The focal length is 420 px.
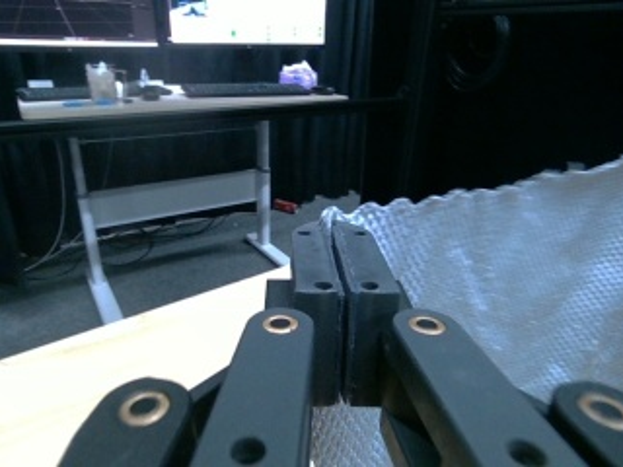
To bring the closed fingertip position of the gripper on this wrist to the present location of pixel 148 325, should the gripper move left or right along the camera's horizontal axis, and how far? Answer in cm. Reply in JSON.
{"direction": "left", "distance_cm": 18.6}

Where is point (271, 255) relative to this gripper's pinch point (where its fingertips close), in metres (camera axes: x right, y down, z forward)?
(-0.182, 0.092, 1.738)

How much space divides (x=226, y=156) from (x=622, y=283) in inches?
79.52

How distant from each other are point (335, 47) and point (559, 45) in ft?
4.07

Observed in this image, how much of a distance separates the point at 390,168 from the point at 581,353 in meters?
1.39

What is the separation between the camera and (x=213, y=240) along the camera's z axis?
2.01 metres

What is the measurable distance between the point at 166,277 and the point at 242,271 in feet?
1.03

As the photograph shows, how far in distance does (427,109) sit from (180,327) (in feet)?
3.59

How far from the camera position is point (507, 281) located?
0.620ft

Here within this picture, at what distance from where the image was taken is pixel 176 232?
2072mm

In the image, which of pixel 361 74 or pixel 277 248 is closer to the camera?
pixel 277 248

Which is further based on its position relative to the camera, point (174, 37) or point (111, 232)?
point (111, 232)

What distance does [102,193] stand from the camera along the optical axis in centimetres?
151.4

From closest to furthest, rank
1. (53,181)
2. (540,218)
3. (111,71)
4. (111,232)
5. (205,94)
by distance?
1. (540,218)
2. (111,71)
3. (205,94)
4. (53,181)
5. (111,232)

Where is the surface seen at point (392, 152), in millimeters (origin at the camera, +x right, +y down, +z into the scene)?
(284, -287, 1519)

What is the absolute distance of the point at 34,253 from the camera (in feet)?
5.72

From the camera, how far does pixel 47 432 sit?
33.0 centimetres

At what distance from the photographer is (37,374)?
0.38 m

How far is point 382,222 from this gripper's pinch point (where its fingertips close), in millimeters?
63

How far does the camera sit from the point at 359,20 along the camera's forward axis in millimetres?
2097

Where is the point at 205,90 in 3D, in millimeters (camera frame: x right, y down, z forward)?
(-353, -475, 1376)

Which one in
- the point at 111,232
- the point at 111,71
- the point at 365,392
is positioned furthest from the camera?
the point at 111,232

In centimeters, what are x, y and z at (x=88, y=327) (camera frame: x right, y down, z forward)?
(-76.7, 32.5, 139.6)

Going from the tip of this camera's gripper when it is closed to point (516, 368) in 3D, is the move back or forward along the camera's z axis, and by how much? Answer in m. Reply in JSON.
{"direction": "forward", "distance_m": 0.076}

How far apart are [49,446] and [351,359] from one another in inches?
13.80

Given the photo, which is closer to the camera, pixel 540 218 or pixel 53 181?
pixel 540 218

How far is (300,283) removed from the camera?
0.08 meters
